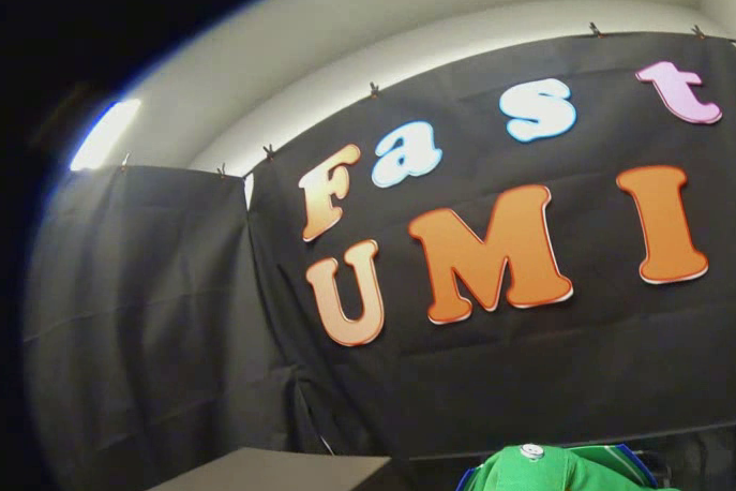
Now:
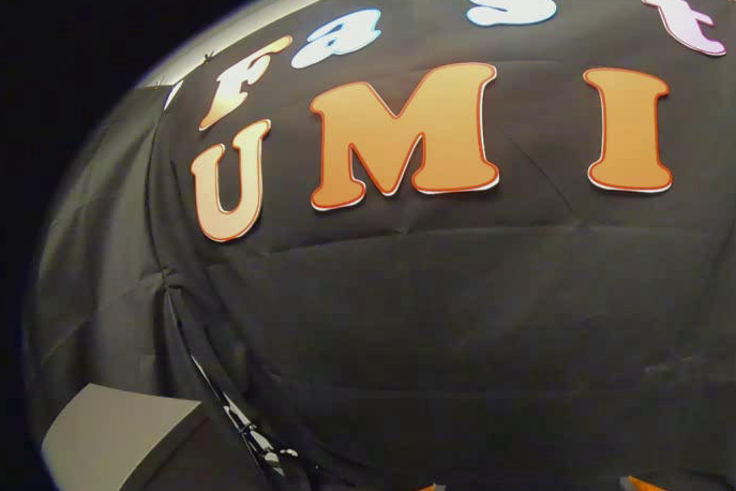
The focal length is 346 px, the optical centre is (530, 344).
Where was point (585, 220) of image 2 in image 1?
[645, 311]
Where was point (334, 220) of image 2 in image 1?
[448, 330]
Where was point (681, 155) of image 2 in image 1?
[711, 236]
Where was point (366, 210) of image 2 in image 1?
[474, 322]
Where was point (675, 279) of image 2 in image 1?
[727, 347]
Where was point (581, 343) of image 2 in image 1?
[661, 412]
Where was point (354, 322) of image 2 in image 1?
[473, 411]
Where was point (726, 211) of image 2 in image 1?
out of view
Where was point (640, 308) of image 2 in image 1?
[703, 376]
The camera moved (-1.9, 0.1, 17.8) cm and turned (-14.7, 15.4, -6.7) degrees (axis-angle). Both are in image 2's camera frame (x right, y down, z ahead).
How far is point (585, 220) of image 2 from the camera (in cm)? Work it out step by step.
Same point in image 1: (645, 311)
Lens distortion: too large to triangulate
Depth by eye ≈ 59.6 cm
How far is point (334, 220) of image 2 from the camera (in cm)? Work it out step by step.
Same point in image 1: (448, 330)
Lens distortion: too large to triangulate
Depth by eye ≈ 57.8 cm
